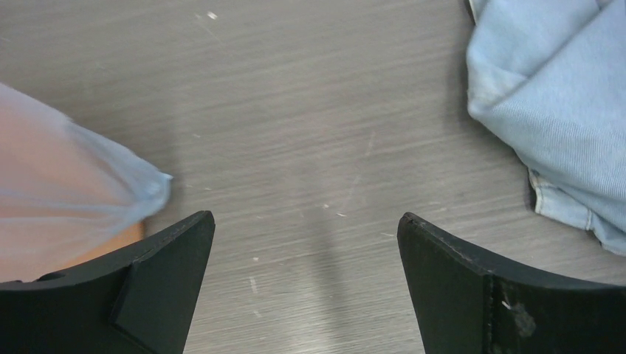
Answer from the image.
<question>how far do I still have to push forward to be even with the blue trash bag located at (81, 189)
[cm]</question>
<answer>6.4 cm</answer>
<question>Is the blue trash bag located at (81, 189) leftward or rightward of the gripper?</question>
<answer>left</answer>
